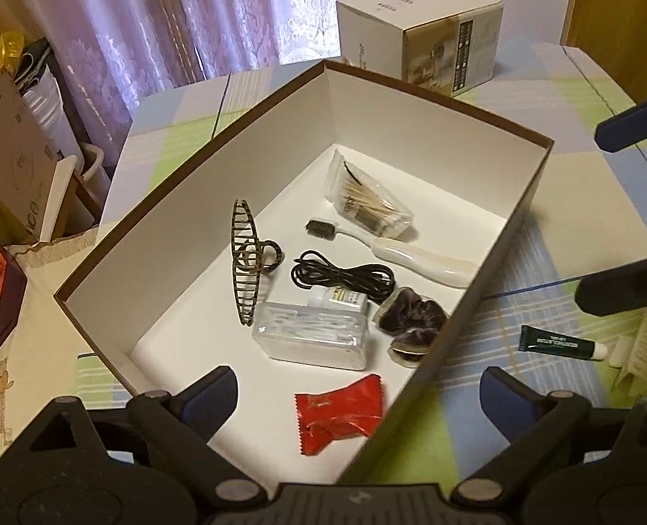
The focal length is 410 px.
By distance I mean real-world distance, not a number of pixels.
spatial distance the spot at column 601, row 180 to the spot at column 390, row 156: 26 cm.
the spot at column 536, row 216 range from camera: 39 cm.
the spot at column 390, row 156 depth (from camera): 44 cm.
the spot at column 580, row 72/the spot at column 396, row 104 farther from lens: The spot at column 580, row 72.
the spot at column 267, row 361 vs the spot at column 601, row 180 closest: The spot at column 267, row 361.
the spot at column 554, row 76 depth: 54 cm.
